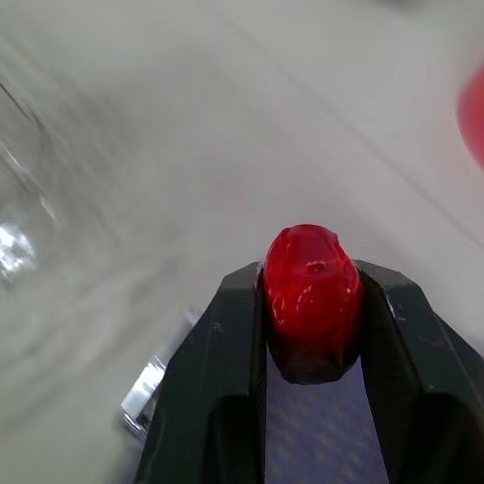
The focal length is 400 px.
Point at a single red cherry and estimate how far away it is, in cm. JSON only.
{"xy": [312, 281], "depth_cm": 7.3}
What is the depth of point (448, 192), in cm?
30.5
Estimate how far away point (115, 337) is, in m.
0.216
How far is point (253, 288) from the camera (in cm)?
7.7
